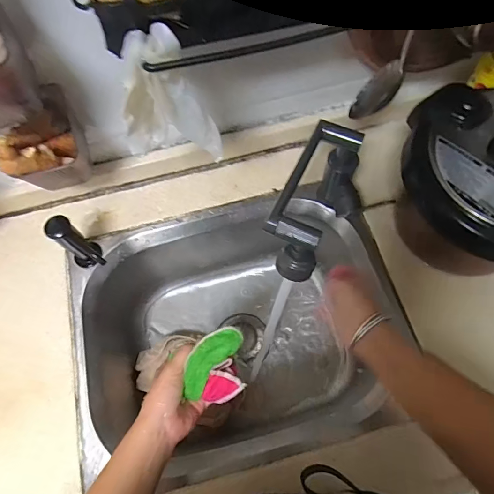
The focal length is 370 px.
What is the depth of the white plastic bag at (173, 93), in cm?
36.6
